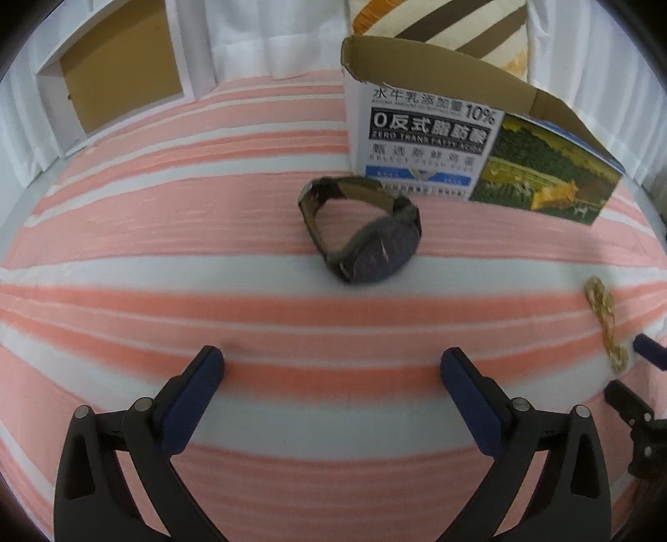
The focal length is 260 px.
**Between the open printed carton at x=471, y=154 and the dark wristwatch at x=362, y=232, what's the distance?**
~4.0 inches

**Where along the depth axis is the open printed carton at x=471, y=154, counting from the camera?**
~5.3 inches

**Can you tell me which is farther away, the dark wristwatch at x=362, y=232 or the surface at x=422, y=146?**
The surface at x=422, y=146

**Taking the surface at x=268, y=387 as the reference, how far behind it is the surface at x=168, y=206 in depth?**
~2.6 inches

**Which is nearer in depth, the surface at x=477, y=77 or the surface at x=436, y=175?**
The surface at x=436, y=175

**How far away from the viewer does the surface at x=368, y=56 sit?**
~8.5 inches

